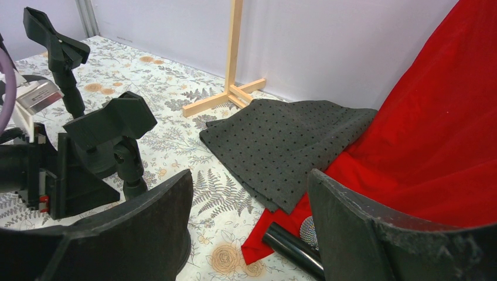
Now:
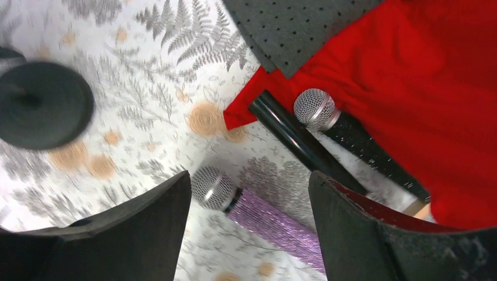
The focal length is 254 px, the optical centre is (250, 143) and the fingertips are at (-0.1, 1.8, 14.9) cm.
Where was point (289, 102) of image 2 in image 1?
[295, 230]
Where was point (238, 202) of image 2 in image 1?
out of view
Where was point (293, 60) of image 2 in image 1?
[290, 198]
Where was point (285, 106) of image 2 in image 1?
[293, 233]
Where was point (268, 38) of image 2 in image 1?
[267, 187]
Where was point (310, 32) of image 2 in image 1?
[296, 178]
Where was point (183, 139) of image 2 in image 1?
[205, 279]
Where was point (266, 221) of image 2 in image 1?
out of view
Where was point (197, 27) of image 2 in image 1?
[212, 188]
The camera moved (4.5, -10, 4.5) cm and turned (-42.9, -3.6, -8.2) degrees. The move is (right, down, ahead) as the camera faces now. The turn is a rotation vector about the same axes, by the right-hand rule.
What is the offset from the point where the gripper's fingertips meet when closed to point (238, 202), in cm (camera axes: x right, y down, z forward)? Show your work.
Match in image 1: out of view, so can't triangulate
Depth ~ 29.2 cm
Right of the camera = (x - centre x) * depth / focal length = (238 - 250) * 29.2 / 254 = -1.4 cm
Down from the camera = (y - centre y) * depth / focal length = (202 - 143) * 29.2 / 254 = 6.8 cm
From the fingertips = (right, down, depth) - fingertips = (-1.4, 6.8, 29.2) - (-0.1, 1.8, 14.9) = (-1.3, 5.0, 14.3) cm
Between the fingers? no
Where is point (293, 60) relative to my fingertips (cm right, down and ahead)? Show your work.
Match in image 1: (290, 198)
Lens distortion: small
Without the rotation = (290, 198) rotated by (42.9, 3.6, 8.2) degrees = (320, 0)
Disparity in y = 0 - 60 = -60 px
Pixels from centre = 0 - 143 = -143 px
Depth = (focal length * move down - pixels from centre * move ahead) / disparity = (254 * (-10) - (-143) * 4.5) / (-60) = (-2540 - (-643.5)) / (-60) = -1896.5 / (-60) = 31.6 cm
Right of the camera = (x - centre x) * depth / focal length = (293 - 250) * 31.6 / 254 = 5.3 cm
Down from the camera = (y - centre y) * depth / focal length = (60 - 143) * 31.6 / 254 = -10.3 cm
From the fingertips = (right, down, depth) - fingertips = (5.3, -10.3, 31.6) - (-0.1, 1.8, 14.9) = (5.4, -12.1, 16.7) cm
Between the fingers? no
